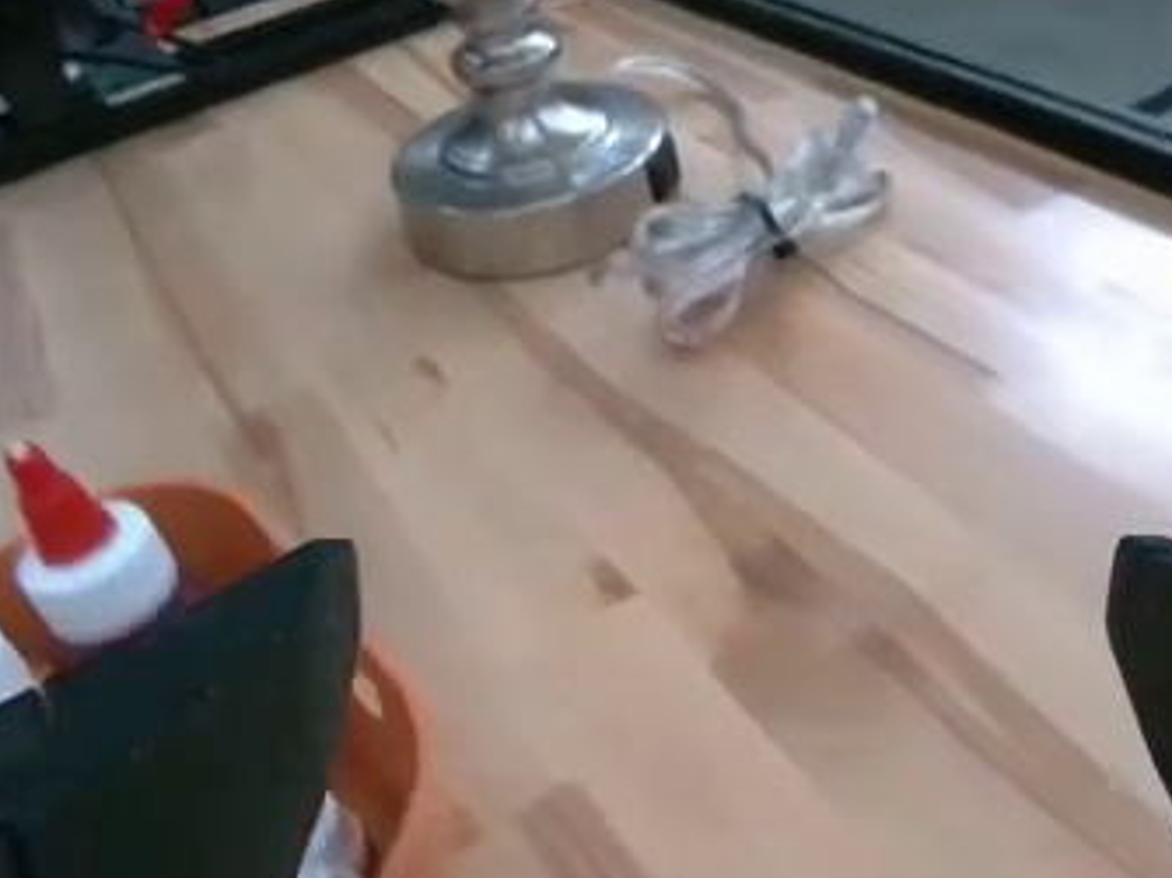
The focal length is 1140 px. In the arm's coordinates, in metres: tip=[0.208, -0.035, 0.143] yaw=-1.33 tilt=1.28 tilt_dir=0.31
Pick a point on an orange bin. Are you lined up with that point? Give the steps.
Orange bin: at (215, 522)
Spot straight below the gripper: below the image
Error right in the image ≈ -0.137 m
Error up in the image ≈ 0.123 m
Image right, in the arm's axes = (cos(yaw), sin(yaw)) = (cos(-1.33), sin(-1.33)) = (0.238, -0.971)
Image up, in the arm's axes = (-sin(yaw), cos(yaw)) = (0.971, 0.238)
Move = error right × image right + error up × image up = -0.137 × (0.238, -0.971) + 0.123 × (0.971, 0.238) = (0.087, 0.162) m
Goal = tip + move = (0.208, -0.035) + (0.087, 0.162) = (0.295, 0.127) m
Length of the move = √(0.087² + 0.162²) = 0.184 m
Lined up (within 0.02 m)? 0.184 ≥ 0.02, so no
